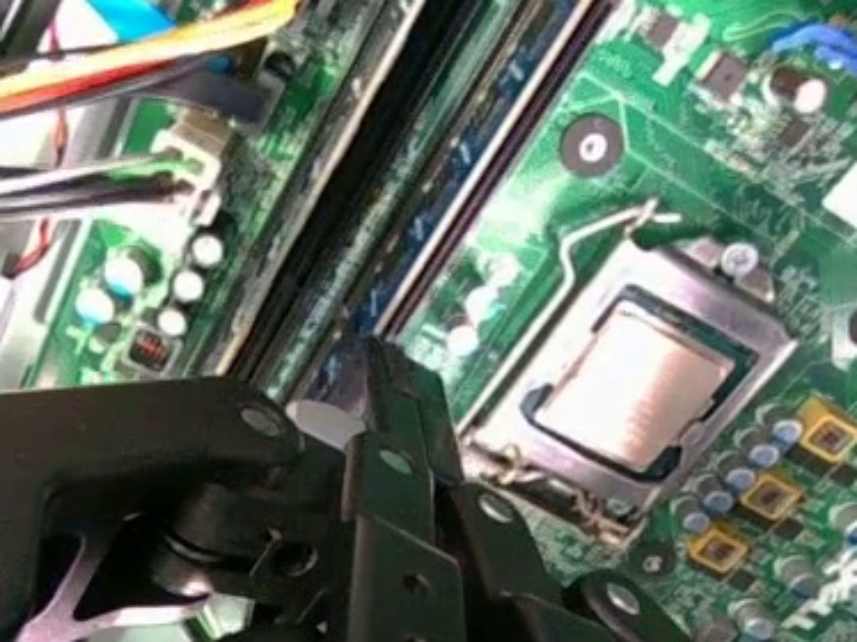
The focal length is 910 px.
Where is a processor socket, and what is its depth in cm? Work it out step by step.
Location: (610, 400)
Edges: (538, 485), (715, 278)
Apparent size = √((715 − 538)² + (485 − 278)²) = 272 px
Real size ≈ 6.0 cm
Depth = focal length × real size / apparent size = 910 × 6.0 / 272 = 20.1 cm
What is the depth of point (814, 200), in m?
0.18
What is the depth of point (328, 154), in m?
0.15
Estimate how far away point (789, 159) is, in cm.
17.3
